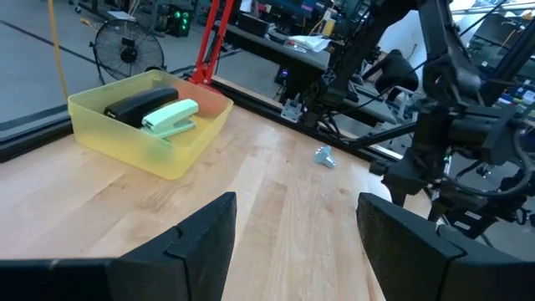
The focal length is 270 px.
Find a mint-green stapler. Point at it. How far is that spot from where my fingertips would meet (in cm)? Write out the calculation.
Where the fingertips would meet: at (294, 200), depth ≈ 11.0 cm
Mint-green stapler: at (165, 122), depth ≈ 48.2 cm
Forward = object depth - fingertip depth = 48.2 - 11.0 = 37.2 cm
Right of the fingertips ≈ -19.5 cm
Down from the fingertips ≈ -7.4 cm
Total distance = √(forward² + right² + down²) = √(37.2² + (-19.5)² + (-7.4)²) = 42.6 cm
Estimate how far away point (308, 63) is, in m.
1.01
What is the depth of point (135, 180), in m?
0.38
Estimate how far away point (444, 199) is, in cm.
42.9
